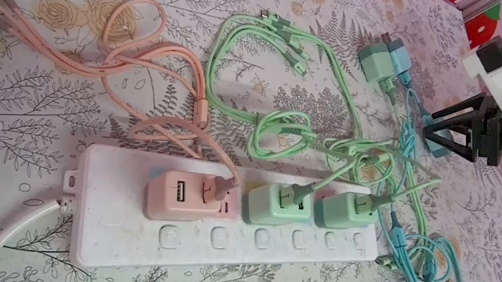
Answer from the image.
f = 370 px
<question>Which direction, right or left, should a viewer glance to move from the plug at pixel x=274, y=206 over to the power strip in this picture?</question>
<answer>left</answer>
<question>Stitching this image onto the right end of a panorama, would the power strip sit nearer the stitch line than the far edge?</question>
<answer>yes</answer>
